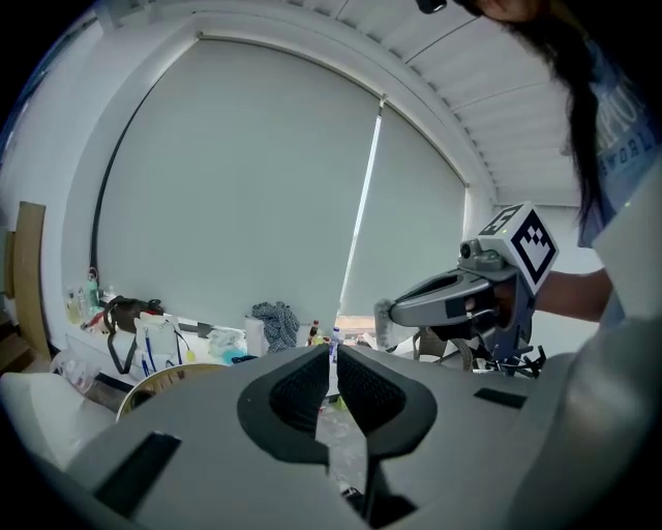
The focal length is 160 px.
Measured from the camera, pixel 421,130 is 1.206 metres away.
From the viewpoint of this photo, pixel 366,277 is 1.135 metres away.
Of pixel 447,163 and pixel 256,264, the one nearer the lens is pixel 256,264.
